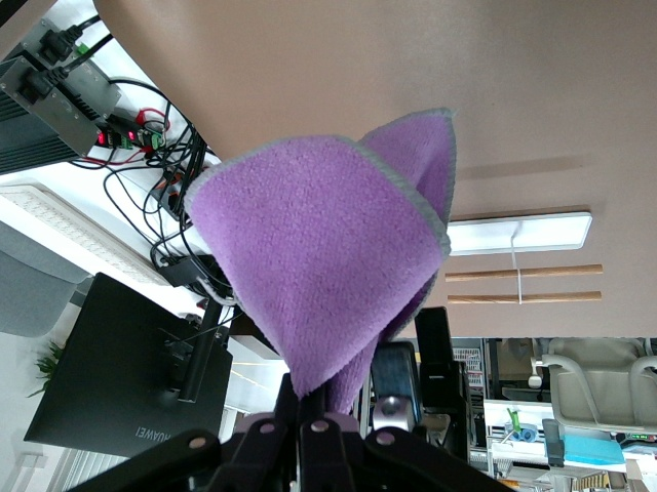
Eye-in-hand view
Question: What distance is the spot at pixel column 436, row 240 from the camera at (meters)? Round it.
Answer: ~0.15 meters

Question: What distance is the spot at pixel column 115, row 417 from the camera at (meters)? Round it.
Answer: ~0.73 meters

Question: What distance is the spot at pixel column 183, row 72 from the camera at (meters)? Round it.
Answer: ~0.48 meters

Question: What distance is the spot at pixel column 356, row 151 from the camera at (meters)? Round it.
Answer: ~0.16 meters

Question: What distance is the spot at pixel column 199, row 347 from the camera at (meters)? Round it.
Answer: ~0.90 meters

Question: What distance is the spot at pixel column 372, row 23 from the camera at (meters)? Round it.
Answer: ~0.39 meters

